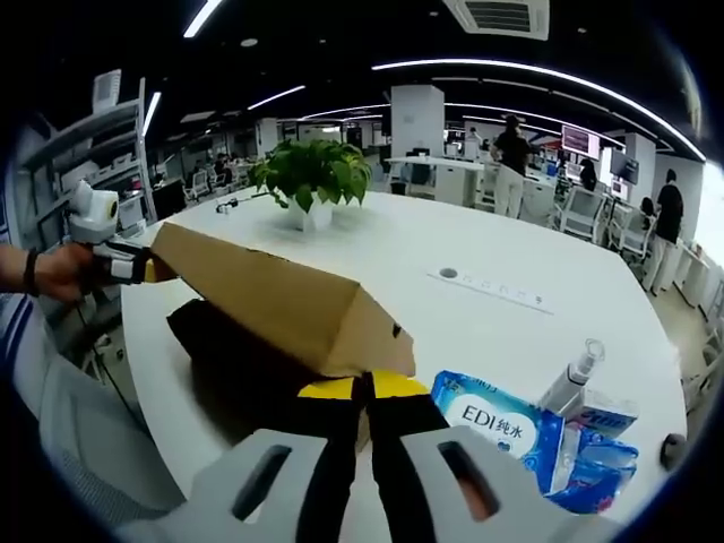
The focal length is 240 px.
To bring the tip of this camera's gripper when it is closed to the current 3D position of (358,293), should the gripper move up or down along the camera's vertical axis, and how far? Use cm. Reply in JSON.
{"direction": "up", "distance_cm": 4.4}

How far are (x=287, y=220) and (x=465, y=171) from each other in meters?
2.64

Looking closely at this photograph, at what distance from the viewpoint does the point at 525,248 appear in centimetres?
60.4

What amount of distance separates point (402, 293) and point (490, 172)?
265.5cm

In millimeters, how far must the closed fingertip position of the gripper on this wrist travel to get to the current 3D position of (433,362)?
210

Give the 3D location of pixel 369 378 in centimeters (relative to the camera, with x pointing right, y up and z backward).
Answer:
(0.3, -5.4, -10.7)

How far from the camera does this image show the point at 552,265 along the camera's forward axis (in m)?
0.51

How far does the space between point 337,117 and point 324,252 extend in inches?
240.97

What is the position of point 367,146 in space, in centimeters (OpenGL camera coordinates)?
(9.5, 307.7, -553.4)

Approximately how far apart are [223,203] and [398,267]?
128.1 cm

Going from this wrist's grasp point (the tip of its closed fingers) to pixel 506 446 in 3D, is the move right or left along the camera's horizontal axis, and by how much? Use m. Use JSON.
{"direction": "right", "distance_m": 0.131}

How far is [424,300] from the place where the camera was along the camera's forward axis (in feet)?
1.39

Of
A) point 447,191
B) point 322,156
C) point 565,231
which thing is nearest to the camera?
point 322,156

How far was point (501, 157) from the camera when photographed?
6.862 feet

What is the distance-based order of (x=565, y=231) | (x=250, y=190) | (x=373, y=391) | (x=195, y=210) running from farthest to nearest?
(x=565, y=231) > (x=250, y=190) > (x=195, y=210) > (x=373, y=391)

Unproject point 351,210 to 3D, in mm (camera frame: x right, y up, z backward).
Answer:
(-47, 219, -911)

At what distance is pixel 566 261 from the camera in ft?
1.73

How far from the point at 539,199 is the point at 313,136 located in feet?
17.90

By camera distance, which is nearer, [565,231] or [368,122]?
[565,231]

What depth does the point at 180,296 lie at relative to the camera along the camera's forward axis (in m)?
0.44

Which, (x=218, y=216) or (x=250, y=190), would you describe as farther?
(x=250, y=190)

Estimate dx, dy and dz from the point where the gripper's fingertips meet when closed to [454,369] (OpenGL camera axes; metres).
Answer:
(0.113, -0.085, -0.161)

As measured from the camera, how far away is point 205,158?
4705 mm

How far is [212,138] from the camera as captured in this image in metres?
4.61

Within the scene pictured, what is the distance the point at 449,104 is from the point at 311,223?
20.739 ft

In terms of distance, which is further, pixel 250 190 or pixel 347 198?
pixel 250 190

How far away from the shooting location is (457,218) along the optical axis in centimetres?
82.0
